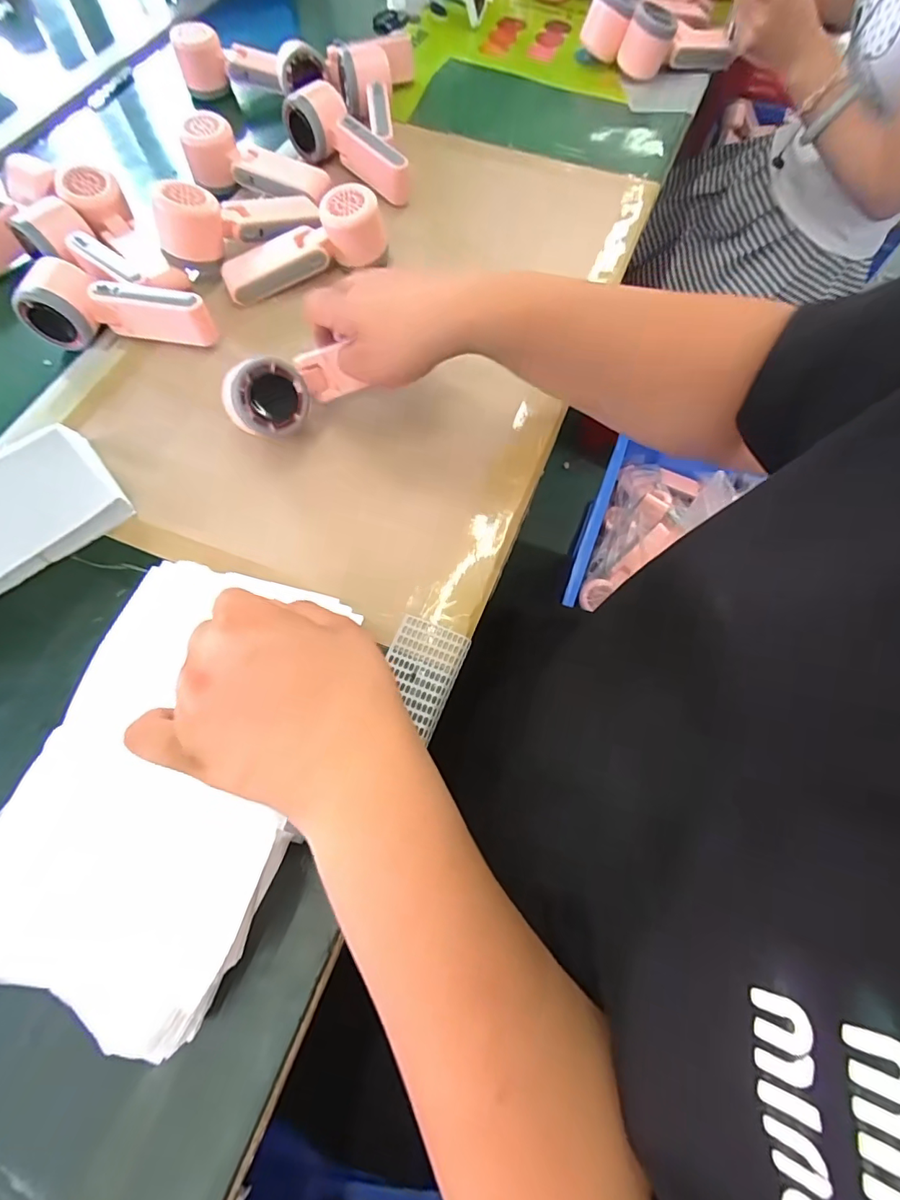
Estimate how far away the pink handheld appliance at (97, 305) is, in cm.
44.9
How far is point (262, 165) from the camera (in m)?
0.514
